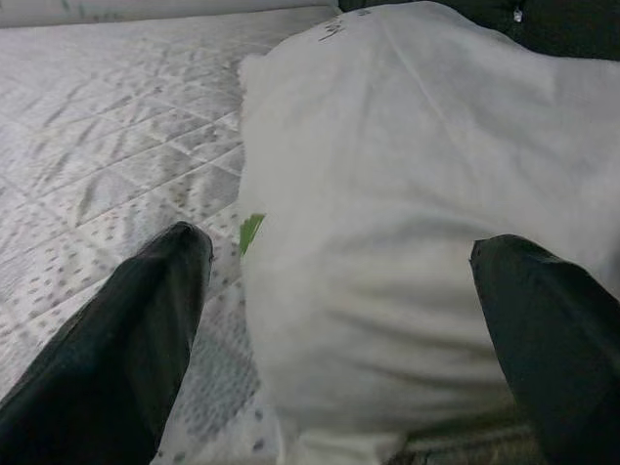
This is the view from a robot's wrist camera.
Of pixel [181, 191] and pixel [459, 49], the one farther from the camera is pixel [181, 191].
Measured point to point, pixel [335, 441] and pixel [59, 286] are 305 millimetres apart.
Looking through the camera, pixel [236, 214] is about 474 millimetres away.
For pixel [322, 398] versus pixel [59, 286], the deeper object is pixel [59, 286].
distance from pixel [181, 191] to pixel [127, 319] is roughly 474 millimetres
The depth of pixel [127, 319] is 63 millimetres.
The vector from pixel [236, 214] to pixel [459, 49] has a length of 289 millimetres.
